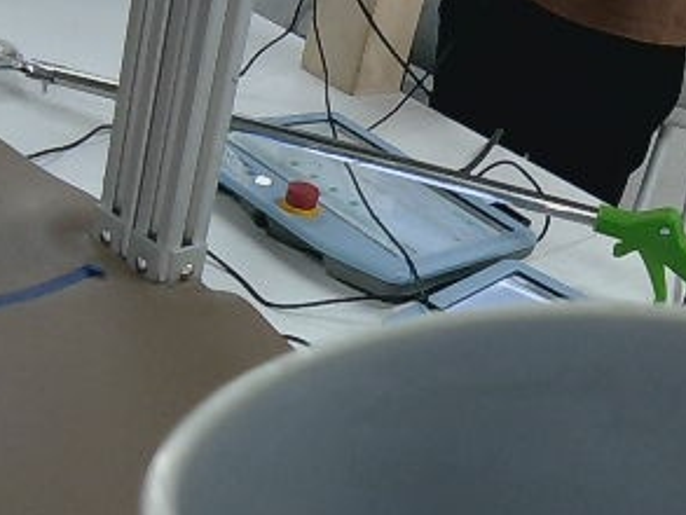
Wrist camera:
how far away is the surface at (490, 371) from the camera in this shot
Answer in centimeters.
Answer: 14.0 cm
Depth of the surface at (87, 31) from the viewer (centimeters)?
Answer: 131.1 cm
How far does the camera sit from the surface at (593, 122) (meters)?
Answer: 1.560 m
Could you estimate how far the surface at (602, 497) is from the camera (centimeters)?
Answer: 14.2 cm
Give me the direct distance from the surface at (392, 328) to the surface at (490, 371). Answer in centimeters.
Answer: 1.4 cm
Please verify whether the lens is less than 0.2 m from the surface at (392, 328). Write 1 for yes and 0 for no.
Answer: 1
